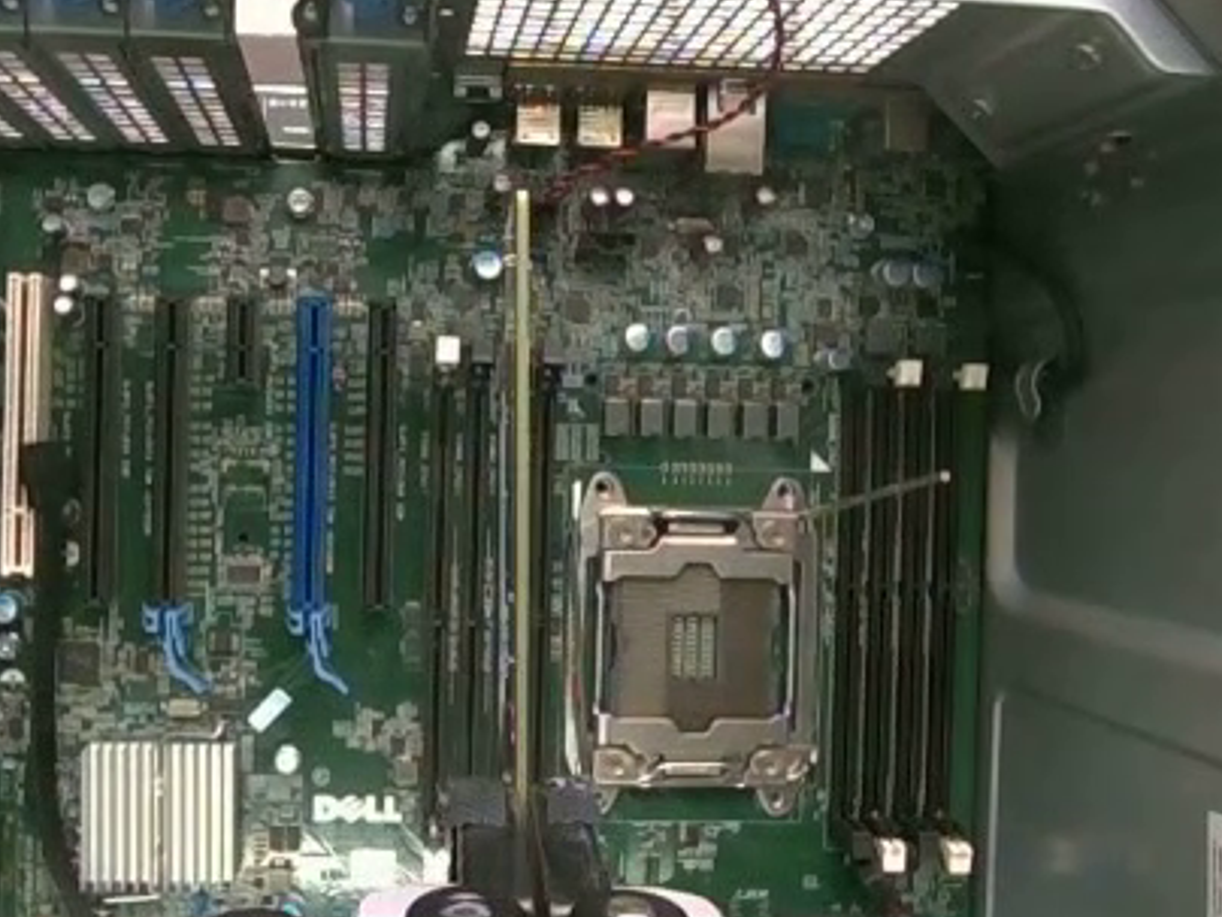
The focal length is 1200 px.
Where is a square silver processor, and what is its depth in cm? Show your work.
Pixel: (691, 609)
Edges: (689, 785), (698, 510)
Span in the image = √((698 - 689)² + (785 - 510)²) = 275 px
True span ≈ 8.2 cm
Depth = focal length · true span / span in the image = 1200 · 8.2 / 275 = 35.8 cm
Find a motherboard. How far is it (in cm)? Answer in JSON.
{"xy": [261, 349], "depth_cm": 35.0}
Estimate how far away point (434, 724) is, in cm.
35.1
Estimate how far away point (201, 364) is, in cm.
35.0
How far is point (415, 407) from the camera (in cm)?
35.4
